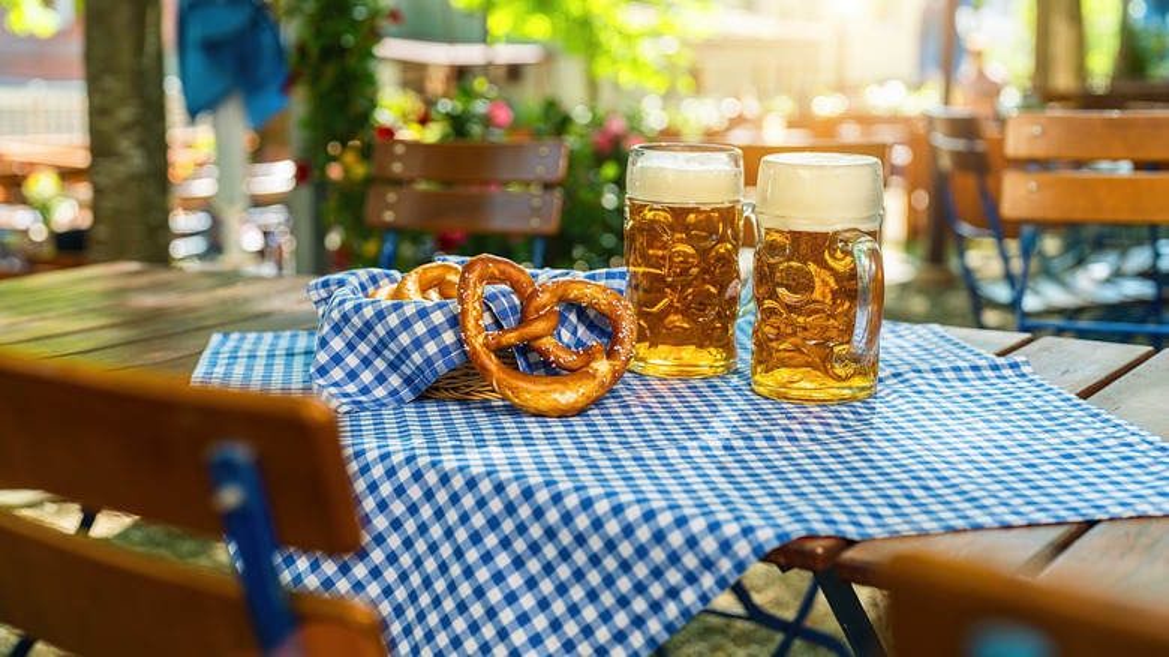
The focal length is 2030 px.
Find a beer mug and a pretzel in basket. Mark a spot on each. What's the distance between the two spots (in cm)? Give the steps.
Beer mug: pixel (817, 276), depth ~ 158.0 cm
Pretzel in basket: pixel (543, 338), depth ~ 161.0 cm
Difference in the image plane ~ 22.0 cm
Depth difference = 161.0 - 158.0 = 3.0 cm
Straight-line distance = sqrt(difference in the image plane**2 + depth difference**2) = sqrt(22.0**2 + 3.0**2) = 22.2 cm
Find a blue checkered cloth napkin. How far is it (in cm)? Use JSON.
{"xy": [417, 335], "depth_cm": 160.2}
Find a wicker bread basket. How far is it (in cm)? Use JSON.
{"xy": [466, 381], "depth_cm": 161.4}
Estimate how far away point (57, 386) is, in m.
1.178
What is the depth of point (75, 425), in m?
1.185
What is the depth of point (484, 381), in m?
1.611
